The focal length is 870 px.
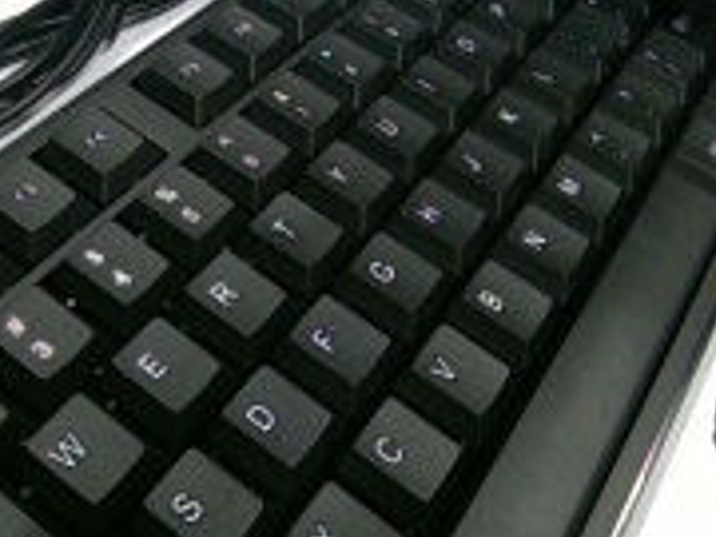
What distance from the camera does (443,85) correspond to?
19.7 centimetres

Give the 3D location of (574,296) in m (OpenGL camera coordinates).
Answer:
(0.041, -0.005, -0.177)

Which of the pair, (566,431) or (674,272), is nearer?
(566,431)

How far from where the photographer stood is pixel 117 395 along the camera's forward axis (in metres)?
0.14

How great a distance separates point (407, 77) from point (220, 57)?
0.04 metres

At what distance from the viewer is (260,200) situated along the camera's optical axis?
6.58 inches

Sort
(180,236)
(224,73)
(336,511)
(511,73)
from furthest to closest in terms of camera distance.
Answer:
(511,73) → (224,73) → (180,236) → (336,511)

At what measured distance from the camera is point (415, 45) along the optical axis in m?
0.21

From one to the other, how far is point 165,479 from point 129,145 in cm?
6.7

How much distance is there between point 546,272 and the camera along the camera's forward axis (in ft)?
0.57

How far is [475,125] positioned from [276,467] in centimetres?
9.3

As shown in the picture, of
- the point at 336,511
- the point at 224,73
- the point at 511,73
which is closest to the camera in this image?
the point at 336,511

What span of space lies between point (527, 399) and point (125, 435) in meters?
0.07

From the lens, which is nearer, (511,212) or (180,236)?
(180,236)

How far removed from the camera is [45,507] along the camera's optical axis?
0.406ft

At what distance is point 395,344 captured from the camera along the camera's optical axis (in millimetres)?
156

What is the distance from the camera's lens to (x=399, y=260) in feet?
0.54

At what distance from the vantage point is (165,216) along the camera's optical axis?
6.11 inches

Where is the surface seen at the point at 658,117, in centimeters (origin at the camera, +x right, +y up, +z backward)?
(6.8, 3.5, -21.1)

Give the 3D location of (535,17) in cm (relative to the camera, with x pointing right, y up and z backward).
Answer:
(4.3, 6.3, -22.2)

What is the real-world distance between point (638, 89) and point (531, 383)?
89mm

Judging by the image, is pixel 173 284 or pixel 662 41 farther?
pixel 662 41

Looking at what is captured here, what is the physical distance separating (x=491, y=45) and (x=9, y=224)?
0.400 ft
